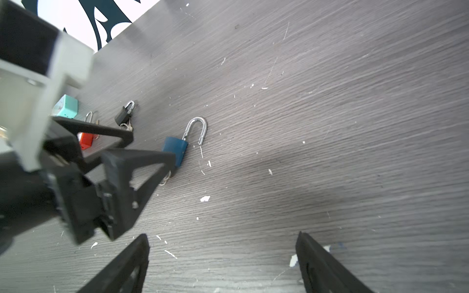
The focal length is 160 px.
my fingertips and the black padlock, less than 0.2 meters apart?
No.
